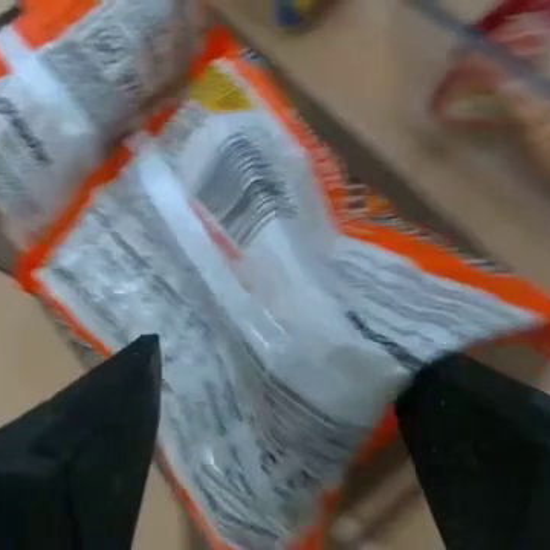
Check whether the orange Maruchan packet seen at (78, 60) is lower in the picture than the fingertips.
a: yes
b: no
b

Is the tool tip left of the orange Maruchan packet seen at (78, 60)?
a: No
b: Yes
a

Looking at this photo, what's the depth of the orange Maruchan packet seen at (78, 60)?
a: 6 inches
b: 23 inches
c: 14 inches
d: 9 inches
a

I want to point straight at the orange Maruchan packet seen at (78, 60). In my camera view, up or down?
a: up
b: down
a

